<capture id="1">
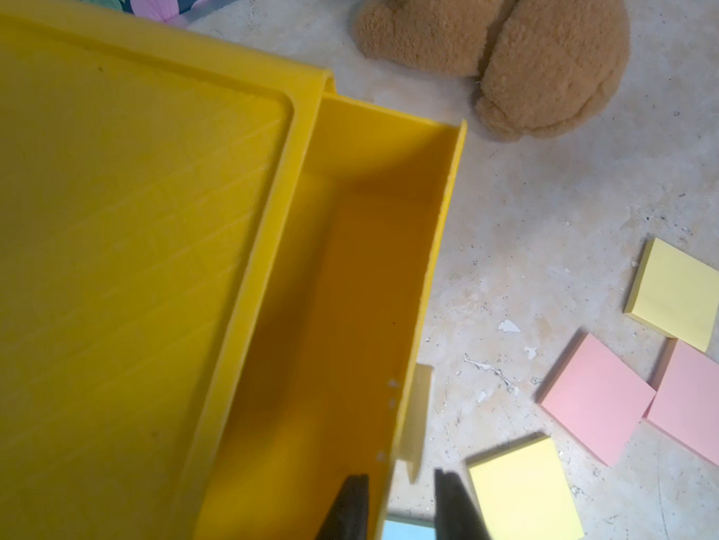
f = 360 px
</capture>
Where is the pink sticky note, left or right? right
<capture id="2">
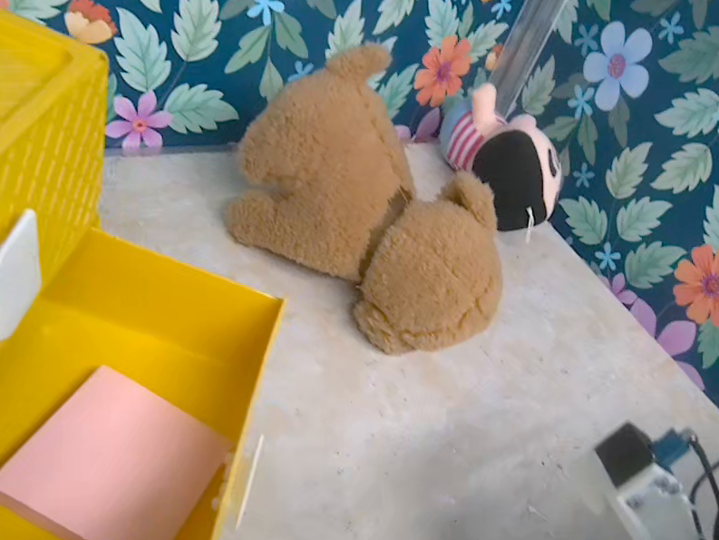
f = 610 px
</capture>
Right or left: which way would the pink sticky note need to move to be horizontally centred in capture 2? right
